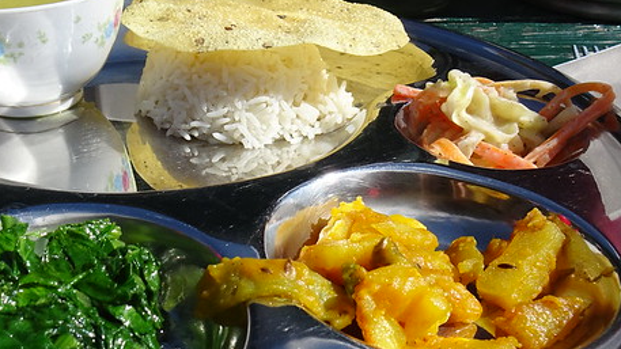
Tell me the distance between the papadum cracker at <265, 64> and the floral teacup at <18, 35>. A rough figure will do.
About 11cm.
